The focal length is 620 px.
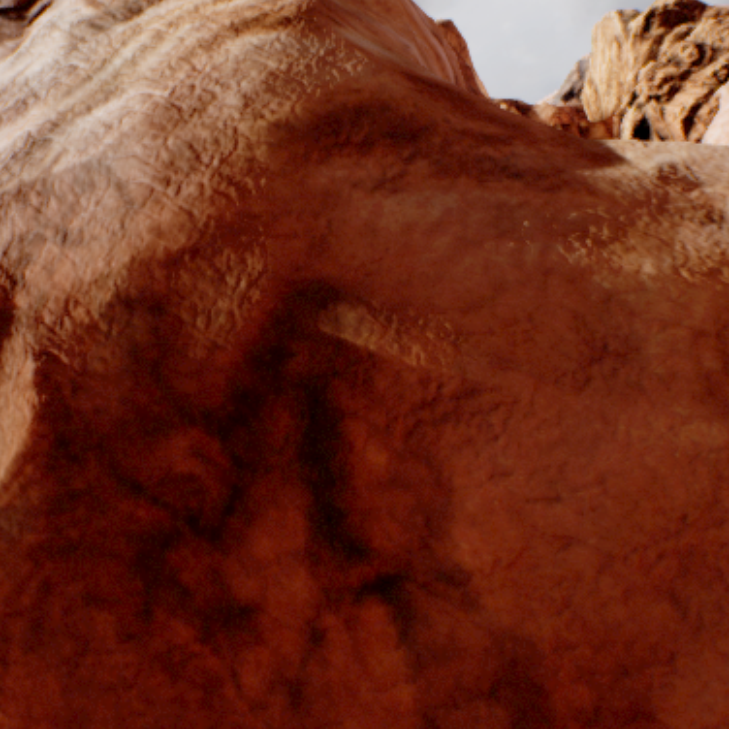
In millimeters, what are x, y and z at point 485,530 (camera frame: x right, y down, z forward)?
(594, 823, 3214)

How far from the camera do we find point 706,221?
3.66 meters

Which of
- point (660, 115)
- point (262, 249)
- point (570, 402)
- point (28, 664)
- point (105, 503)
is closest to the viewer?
point (570, 402)

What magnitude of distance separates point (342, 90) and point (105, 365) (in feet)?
7.42

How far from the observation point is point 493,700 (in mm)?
3366

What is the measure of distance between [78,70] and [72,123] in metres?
0.89

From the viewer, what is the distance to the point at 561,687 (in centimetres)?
331

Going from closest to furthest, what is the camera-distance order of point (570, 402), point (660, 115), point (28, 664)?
point (570, 402) → point (28, 664) → point (660, 115)

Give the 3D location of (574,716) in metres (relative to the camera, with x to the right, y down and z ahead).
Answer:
(1.05, 1.77, 3.32)

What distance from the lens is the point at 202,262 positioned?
3.42 metres

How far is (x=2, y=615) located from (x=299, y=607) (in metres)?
2.21

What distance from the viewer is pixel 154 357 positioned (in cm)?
351

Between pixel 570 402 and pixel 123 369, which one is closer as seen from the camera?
pixel 570 402

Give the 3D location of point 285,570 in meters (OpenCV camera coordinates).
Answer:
(-0.44, 1.12, 3.43)

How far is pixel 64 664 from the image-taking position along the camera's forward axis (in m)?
3.96

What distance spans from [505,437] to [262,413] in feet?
4.15

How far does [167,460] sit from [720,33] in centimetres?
5660

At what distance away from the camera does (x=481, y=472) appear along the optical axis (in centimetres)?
318

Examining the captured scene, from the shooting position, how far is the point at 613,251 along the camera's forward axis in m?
3.39

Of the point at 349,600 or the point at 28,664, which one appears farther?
the point at 28,664

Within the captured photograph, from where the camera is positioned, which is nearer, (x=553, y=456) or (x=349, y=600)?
(x=553, y=456)

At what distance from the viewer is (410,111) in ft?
12.7

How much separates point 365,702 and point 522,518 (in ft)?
4.45
